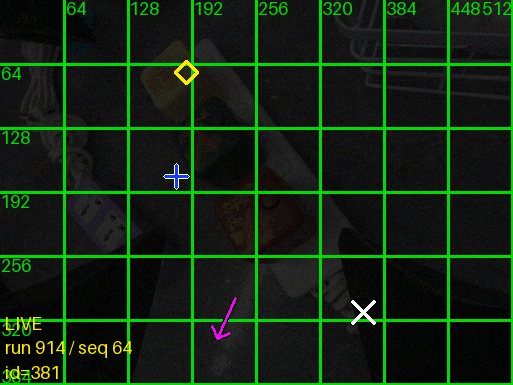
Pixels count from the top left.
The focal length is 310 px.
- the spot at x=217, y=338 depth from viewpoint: 31.0 cm
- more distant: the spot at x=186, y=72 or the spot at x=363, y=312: the spot at x=186, y=72
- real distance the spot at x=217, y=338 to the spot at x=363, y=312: 23.0 cm
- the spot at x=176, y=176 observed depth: 37.4 cm
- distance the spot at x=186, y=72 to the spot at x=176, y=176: 13.0 cm
